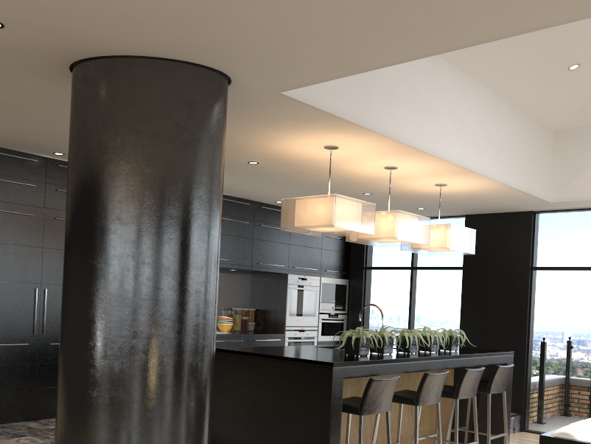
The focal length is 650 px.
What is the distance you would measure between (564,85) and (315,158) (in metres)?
2.66

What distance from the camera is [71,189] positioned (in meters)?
3.60

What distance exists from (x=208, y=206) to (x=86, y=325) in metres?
0.93

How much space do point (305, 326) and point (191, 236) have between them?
5.72 meters

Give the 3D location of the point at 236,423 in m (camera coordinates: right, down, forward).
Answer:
(-0.46, 1.56, 4.89)

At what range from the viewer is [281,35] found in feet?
10.6

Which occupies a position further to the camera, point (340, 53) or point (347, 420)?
point (347, 420)

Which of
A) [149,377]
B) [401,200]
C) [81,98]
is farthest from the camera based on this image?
[401,200]

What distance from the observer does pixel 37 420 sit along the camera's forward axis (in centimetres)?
590

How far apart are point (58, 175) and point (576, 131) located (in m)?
5.57

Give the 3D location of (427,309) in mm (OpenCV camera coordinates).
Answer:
(1844, 1219, 9087)

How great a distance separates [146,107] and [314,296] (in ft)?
19.7

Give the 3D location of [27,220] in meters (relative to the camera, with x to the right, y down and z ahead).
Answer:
(-2.49, -0.01, 5.99)

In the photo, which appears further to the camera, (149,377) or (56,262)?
(56,262)

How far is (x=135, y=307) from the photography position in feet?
11.2

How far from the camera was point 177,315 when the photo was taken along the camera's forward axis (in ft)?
11.4

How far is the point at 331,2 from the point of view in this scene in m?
2.89

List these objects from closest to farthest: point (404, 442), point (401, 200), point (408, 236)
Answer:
point (408, 236) < point (404, 442) < point (401, 200)

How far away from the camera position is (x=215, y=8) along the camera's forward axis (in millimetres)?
2976

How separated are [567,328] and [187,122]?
19.8ft

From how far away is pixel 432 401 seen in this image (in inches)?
208

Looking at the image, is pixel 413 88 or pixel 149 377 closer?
pixel 149 377

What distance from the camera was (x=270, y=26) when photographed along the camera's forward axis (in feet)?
10.3
